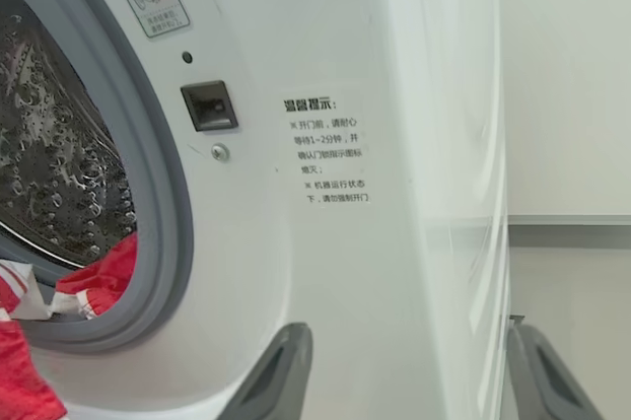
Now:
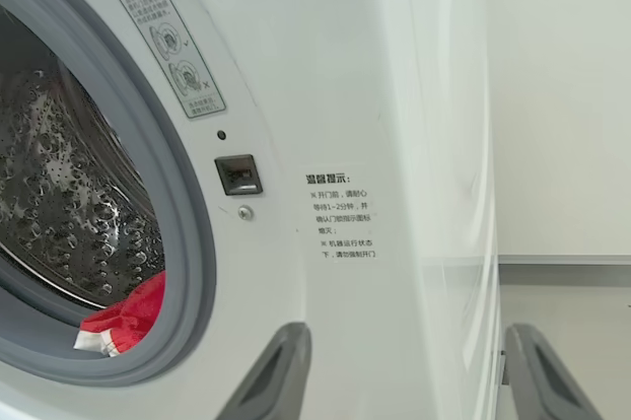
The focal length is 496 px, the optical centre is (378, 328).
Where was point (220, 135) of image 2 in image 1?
[185, 57]
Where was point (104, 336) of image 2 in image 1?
[81, 297]
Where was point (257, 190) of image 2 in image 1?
[231, 124]
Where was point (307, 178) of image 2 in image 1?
[286, 104]
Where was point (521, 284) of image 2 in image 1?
[531, 246]
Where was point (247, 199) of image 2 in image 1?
[220, 135]
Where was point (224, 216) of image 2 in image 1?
[196, 157]
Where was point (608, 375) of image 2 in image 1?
[621, 341]
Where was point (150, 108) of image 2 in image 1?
[106, 28]
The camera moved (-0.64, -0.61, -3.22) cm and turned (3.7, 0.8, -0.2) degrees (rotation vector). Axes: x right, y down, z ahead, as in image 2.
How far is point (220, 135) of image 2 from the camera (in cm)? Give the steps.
In image 1: (185, 57)
Lens distortion: small
With the camera's turn undone = (185, 57) rotated by (-3.7, -0.8, 0.2) degrees = (184, 95)
Disparity in y = 95 - 135 = -40 px
Pixels from centre = 95 - 328 = -233 px
Depth = (focal length * move down - pixels from centre * move ahead) / disparity = (496 * (-0.61) - (-233) * (-3.22)) / (-40) = (-302.56 - 750.26) / (-40) = -1052.82 / (-40) = 26.3 cm
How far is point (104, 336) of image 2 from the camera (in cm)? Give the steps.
In image 1: (81, 297)
Lens distortion: small
With the camera's turn undone = (81, 297) rotated by (-3.7, -0.8, 0.2) degrees = (72, 328)
Disparity in x = 72 - 104 = -32 px
Pixels from centre = 72 - 378 = -306 px
Depth = (focal length * move right - pixels from centre * move ahead) / disparity = (496 * (-0.64) - (-306) * (-3.22)) / (-32) = (-317.44 - 985.32) / (-32) = -1302.76 / (-32) = 40.7 cm
